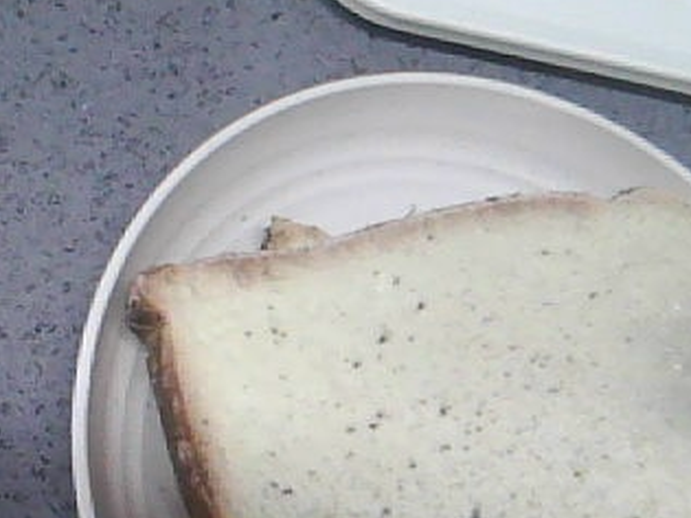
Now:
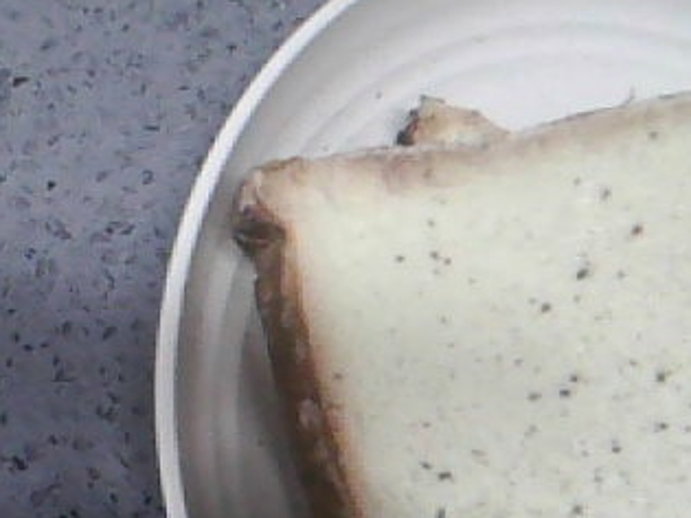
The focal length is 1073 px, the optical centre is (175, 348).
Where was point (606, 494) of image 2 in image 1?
[407, 499]
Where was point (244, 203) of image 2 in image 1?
[132, 298]
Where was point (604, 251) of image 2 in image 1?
[398, 322]
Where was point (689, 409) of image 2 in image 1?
[466, 433]
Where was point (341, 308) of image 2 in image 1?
[205, 372]
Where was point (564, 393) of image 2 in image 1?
[373, 426]
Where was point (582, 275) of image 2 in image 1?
[382, 340]
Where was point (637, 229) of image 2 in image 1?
[421, 305]
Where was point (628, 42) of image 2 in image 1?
[435, 170]
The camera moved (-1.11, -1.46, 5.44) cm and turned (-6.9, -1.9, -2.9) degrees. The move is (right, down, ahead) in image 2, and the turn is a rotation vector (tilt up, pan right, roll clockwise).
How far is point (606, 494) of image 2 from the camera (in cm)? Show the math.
Match in image 1: (407, 499)
Lens distortion: small
With the camera's turn undone = (407, 499) rotated by (6.9, 1.9, 2.9) degrees = (437, 382)
Parallax in x = 437 - 606 = -169 px
Pixels from centre = 437 - 175 = 262 px
Depth = (focal length × move right - pixels from centre × move ahead) / parallax = (1073 × (-1.11) - 262 × 5.44) / (-169) = (-1191.03 - 1425.28) / (-169) = -2616.31 / (-169) = 15.5 cm
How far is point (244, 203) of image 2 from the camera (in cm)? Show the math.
Match in image 1: (132, 298)
Lens distortion: small
With the camera's turn undone = (132, 298) rotated by (6.9, 1.9, 2.9) degrees = (173, 166)
Parallax in x = 173 - 244 = -71 px
Pixels from centre = 173 - 175 = -2 px
Depth = (focal length × move right - pixels from centre × move ahead) / parallax = (1073 × (-1.11) - (-2) × 5.44) / (-71) = (-1191.03 - (-10.88)) / (-71) = -1180.15 / (-71) = 16.6 cm
